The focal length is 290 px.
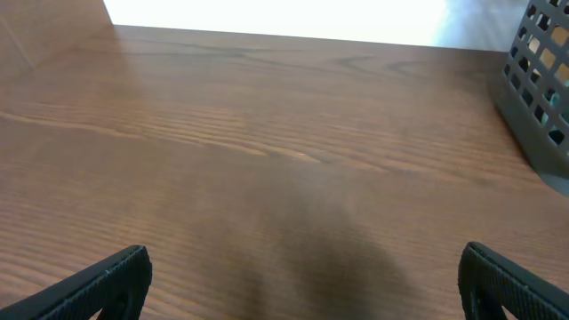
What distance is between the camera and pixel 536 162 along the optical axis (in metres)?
0.31

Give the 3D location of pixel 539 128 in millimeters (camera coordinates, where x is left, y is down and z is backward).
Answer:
(-265, -33, -300)

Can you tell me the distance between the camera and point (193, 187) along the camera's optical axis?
297 millimetres

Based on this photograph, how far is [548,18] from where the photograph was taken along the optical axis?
295 millimetres

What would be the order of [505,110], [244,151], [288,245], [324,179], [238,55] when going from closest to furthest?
1. [288,245]
2. [324,179]
3. [244,151]
4. [505,110]
5. [238,55]

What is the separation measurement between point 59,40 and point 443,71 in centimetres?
68.8

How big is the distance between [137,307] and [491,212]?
0.990ft

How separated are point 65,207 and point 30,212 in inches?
1.22

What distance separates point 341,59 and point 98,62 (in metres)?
0.43

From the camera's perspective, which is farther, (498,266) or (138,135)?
(138,135)

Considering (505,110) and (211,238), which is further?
(505,110)

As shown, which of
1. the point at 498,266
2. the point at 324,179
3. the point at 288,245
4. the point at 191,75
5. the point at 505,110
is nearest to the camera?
the point at 498,266

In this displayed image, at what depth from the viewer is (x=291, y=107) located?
400mm

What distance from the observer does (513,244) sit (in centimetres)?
24.7

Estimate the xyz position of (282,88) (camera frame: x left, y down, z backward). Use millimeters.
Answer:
(7, -108, -435)

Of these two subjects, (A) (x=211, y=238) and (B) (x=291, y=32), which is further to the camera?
(B) (x=291, y=32)

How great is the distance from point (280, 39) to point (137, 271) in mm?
554

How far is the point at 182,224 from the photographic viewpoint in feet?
0.87

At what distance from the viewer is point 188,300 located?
0.710 feet

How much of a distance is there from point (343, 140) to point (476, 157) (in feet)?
0.49

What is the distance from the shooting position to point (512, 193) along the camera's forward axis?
28.7 centimetres

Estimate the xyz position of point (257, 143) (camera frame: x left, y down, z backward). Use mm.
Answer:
(35, -20, -346)

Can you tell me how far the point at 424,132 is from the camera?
0.36 meters
